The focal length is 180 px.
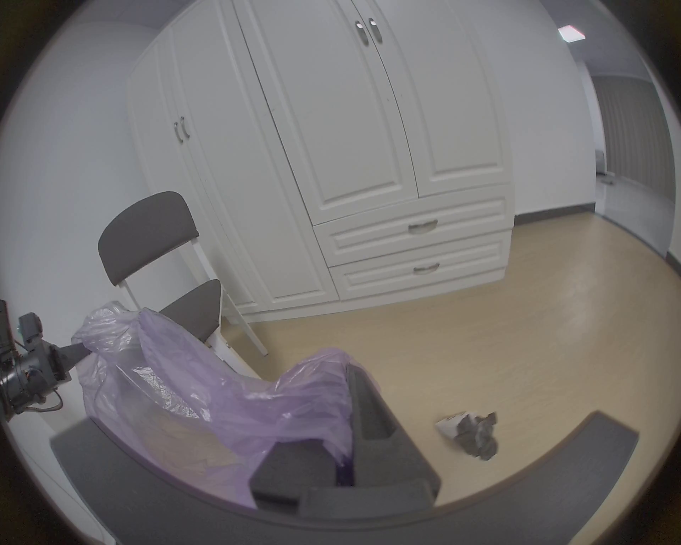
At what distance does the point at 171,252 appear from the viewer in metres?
0.87

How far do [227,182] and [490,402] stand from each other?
1.15 meters

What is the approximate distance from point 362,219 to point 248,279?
2.010ft

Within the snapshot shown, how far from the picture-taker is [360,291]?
818 mm

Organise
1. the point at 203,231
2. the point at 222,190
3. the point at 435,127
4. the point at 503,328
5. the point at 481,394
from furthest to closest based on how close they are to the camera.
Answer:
the point at 203,231, the point at 222,190, the point at 503,328, the point at 435,127, the point at 481,394

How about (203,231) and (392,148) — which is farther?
(203,231)

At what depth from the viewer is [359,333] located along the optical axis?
0.75 m

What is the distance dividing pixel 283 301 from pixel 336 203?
0.55 meters

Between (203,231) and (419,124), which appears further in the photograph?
(203,231)

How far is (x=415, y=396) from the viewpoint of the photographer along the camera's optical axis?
0.46m

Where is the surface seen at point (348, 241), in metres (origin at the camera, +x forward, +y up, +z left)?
(0.692, 0.120, -0.031)

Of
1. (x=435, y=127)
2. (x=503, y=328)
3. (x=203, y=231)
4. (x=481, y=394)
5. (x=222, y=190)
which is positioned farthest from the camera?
(x=203, y=231)

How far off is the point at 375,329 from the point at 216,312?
1.948 feet

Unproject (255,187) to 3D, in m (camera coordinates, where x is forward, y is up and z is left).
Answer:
(0.619, 0.323, 0.323)

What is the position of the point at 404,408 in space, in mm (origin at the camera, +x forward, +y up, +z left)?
(438, -387, -184)

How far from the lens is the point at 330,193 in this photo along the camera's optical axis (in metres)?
0.61

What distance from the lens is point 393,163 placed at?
0.54 metres

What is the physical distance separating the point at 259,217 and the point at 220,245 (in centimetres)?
26.7

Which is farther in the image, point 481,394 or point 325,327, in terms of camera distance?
point 325,327

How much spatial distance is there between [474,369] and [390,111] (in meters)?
0.84

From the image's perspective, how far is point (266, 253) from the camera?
764 millimetres

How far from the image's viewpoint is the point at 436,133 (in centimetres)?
46.4

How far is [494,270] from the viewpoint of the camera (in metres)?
0.68
